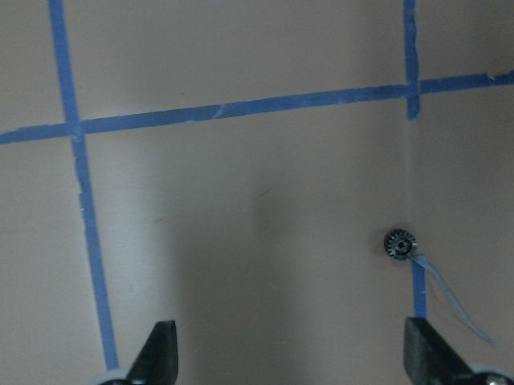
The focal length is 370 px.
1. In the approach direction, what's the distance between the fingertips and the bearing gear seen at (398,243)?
around 4.8 in
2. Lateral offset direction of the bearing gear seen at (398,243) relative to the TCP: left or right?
right
